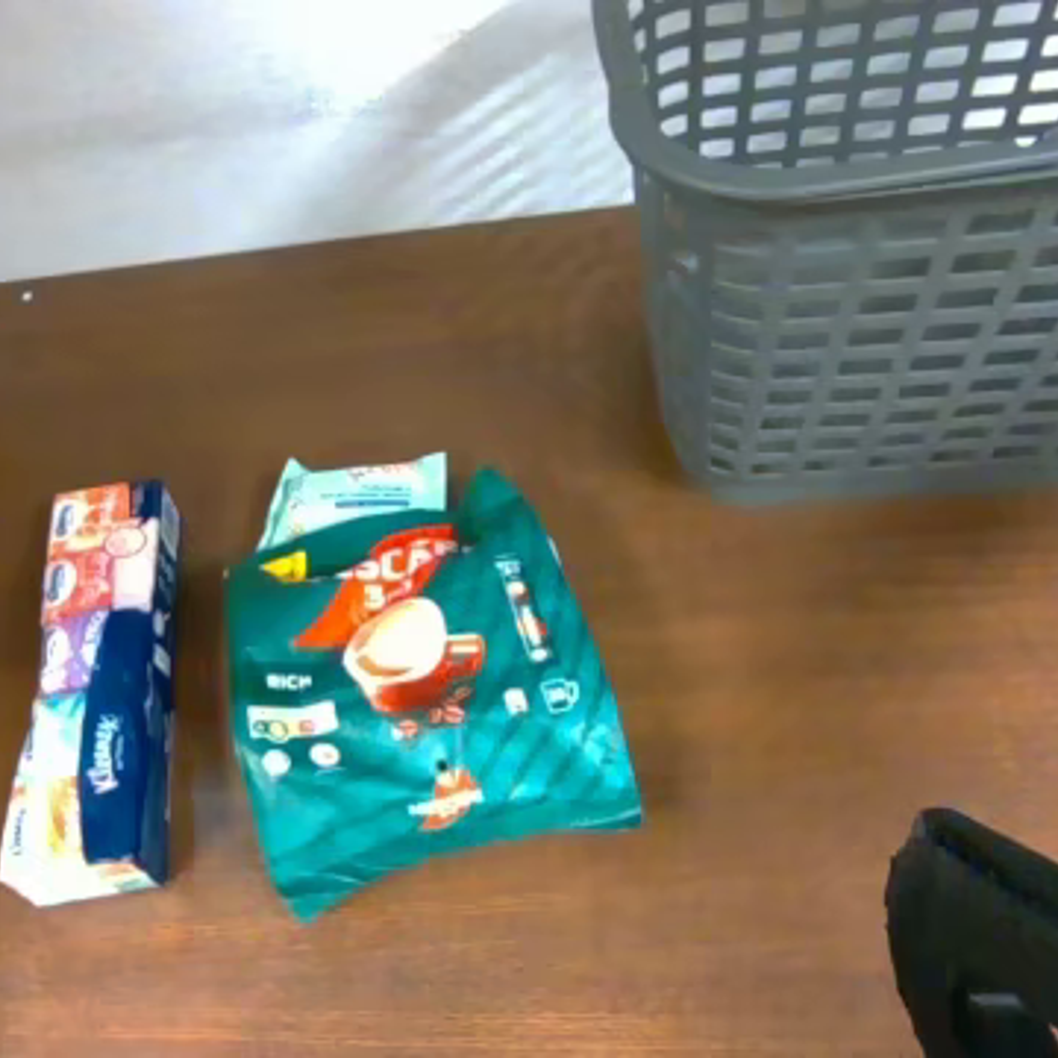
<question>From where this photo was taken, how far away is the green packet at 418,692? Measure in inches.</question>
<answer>19.8 in</answer>
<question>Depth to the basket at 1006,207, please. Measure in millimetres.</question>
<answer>396 mm</answer>
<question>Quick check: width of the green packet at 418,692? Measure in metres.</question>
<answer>0.192 m</answer>
